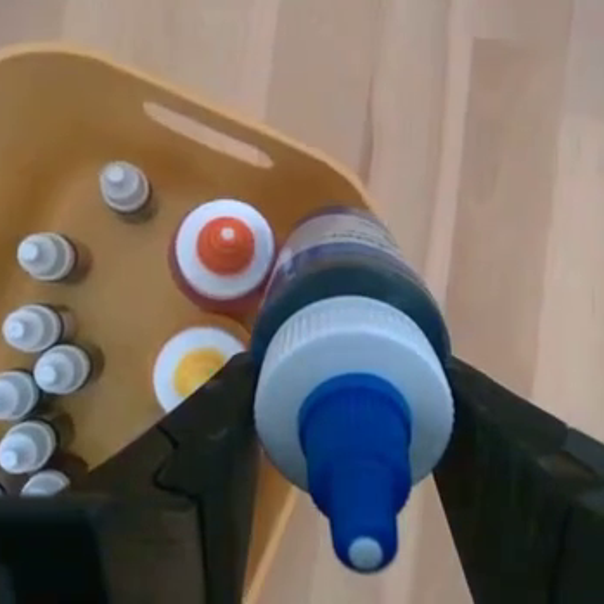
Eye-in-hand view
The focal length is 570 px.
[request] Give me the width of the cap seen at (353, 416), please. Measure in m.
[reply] around 0.012 m
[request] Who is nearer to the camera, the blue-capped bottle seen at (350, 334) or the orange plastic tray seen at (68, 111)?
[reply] the blue-capped bottle
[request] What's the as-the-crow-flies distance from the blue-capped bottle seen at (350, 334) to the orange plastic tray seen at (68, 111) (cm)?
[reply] around 15.9 cm
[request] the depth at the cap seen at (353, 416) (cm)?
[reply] around 7.1 cm
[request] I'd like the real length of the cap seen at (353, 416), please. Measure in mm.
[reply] around 24 mm
